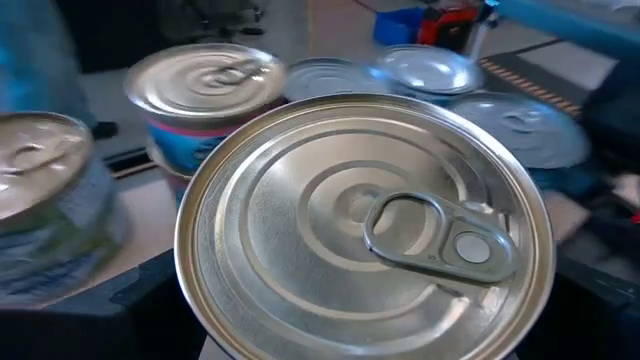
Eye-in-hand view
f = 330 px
does the silver pull-tab lid at (470,253) fall within 0.81 in of gripper tips
(Y/N)
N
Based on the wrist camera, what up or down move of the end effector aligns it with the silver-topped tin at (536,131)? I need it in inches.
up: 0.6 in
Left or right: which way must the jaws travel to line up with the silver-topped tin at (536,131)?
right
Quick one: gripper-relative move to the shiny round tin at (201,86), all three components? I need it in inches.
left: 3.1 in; up: 1.7 in; forward: 3.7 in
Along the approach direction, how far is the silver-topped tin at (536,131) past the fingertips? I need it in inches.
4.6 in
Measure the gap from the fingertips to the silver-lidded tin at (365,248). I need it in inches.
1.2 in
